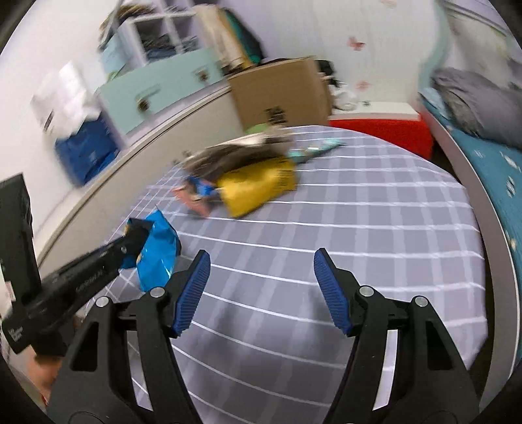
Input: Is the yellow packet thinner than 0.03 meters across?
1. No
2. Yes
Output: 1
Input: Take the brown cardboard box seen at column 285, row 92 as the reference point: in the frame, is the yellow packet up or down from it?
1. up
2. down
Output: 2
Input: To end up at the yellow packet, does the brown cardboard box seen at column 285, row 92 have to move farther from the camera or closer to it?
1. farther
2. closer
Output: 2
